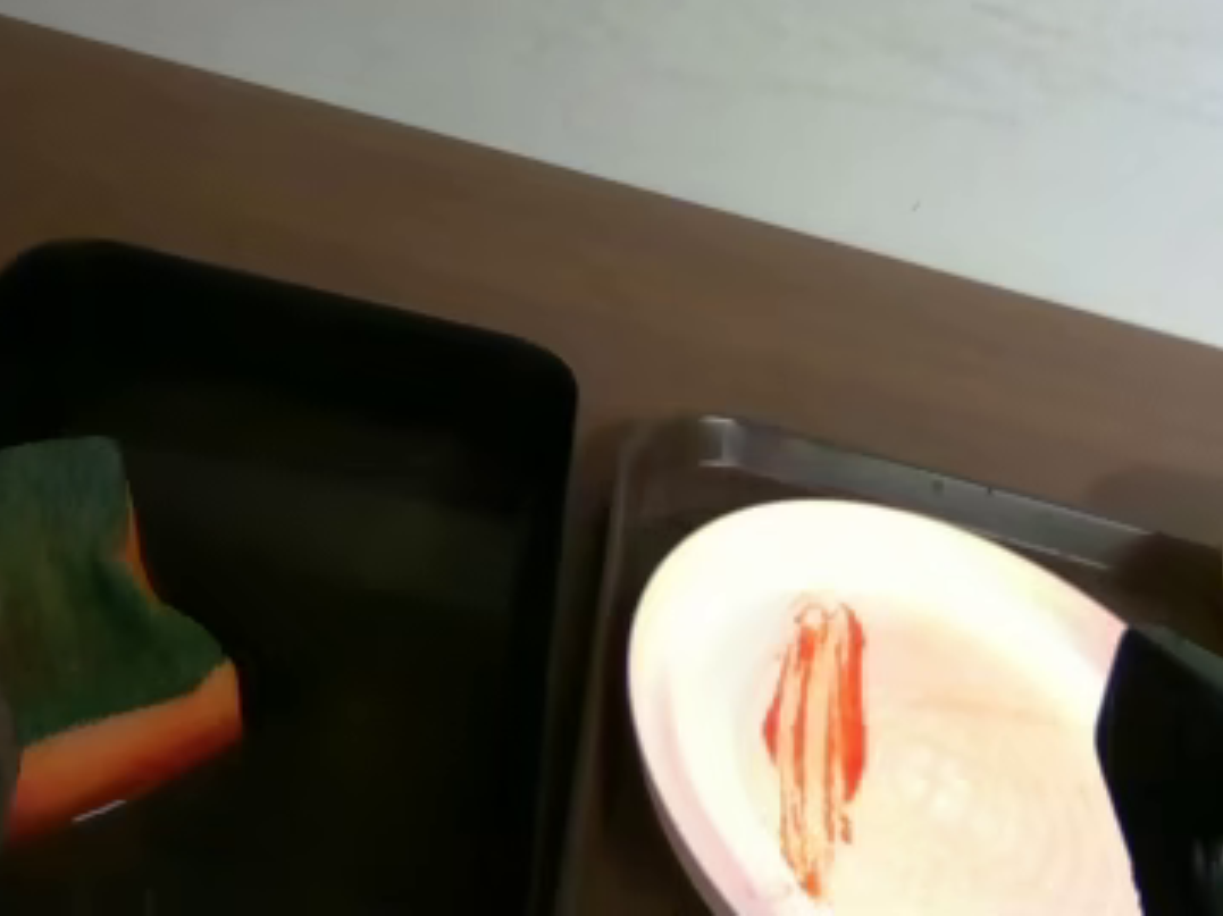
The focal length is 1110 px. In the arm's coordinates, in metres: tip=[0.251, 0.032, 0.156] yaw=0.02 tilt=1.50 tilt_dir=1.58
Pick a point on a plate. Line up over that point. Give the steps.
Plate: at (870, 662)
Going straight down, the gripper lands: below the picture
Gap right in the picture ~ 0.139 m
Gap up in the picture ~ 0.179 m
Picture right, in the arm's axes = (cos(yaw), sin(yaw)) = (cos(0.02), sin(0.02)) = (1.000, 0.020)
Picture up, in the arm's axes = (-sin(yaw), cos(yaw)) = (-0.020, 1.000)
Move = gap right * picture right + gap up * picture up = 0.139 * (1.000, 0.020) + 0.179 * (-0.020, 1.000) = (0.135, 0.182) m
Target = tip + move = (0.251, 0.032) + (0.135, 0.182) = (0.386, 0.214) m
Length of the move = sqrt(0.135**2 + 0.182**2) = 0.227 m
Lined up to begin with (within 0.02 m)? 0.227 >= 0.02, so no
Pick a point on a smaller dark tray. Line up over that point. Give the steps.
Smaller dark tray: at (710, 468)
Going straight down, the gripper lands: below the picture
Gap right in the picture ~ 0.094 m
Gap up in the picture ~ 0.262 m
Picture right, in the arm's axes = (cos(yaw), sin(yaw)) = (cos(0.02), sin(0.02)) = (1.000, 0.020)
Picture up, in the arm's axes = (-sin(yaw), cos(yaw)) = (-0.020, 1.000)
Move = gap right * picture right + gap up * picture up = 0.094 * (1.000, 0.020) + 0.262 * (-0.020, 1.000) = (0.089, 0.264) m
Target = tip + move = (0.251, 0.032) + (0.089, 0.264) = (0.340, 0.296) m
Length of the move = sqrt(0.089**2 + 0.264**2) = 0.279 m
Lined up to begin with (within 0.02 m)? 0.279 >= 0.02, so no
